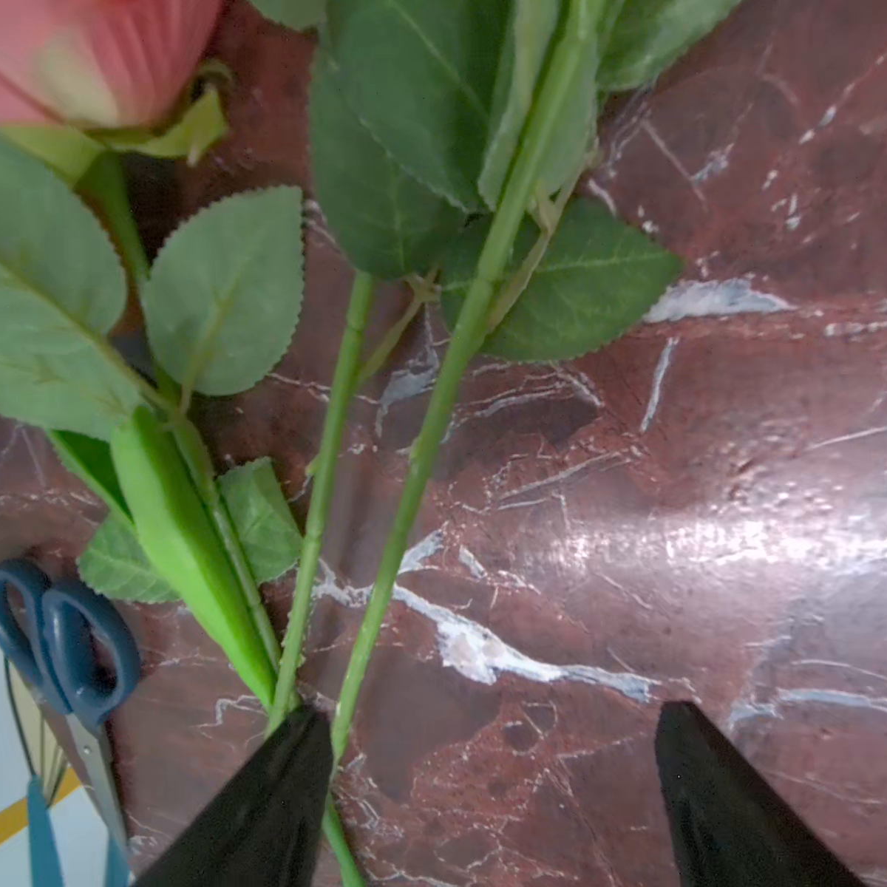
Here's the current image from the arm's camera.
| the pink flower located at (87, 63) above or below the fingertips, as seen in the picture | above |
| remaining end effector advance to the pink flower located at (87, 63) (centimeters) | 5 |
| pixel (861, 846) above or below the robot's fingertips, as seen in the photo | below |
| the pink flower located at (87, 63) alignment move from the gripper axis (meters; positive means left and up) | [0.07, 0.10] |
